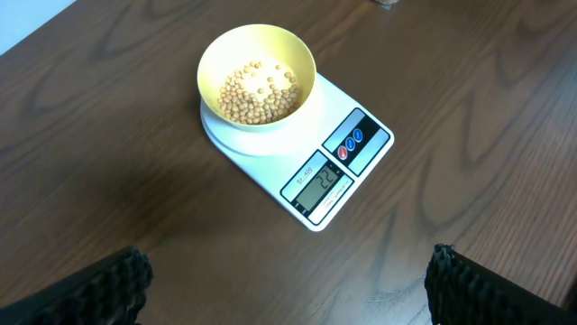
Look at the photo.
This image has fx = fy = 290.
the pale-yellow bowl grasp width (inches): 4.7
camera-to-white scale distance (inches): 13.0
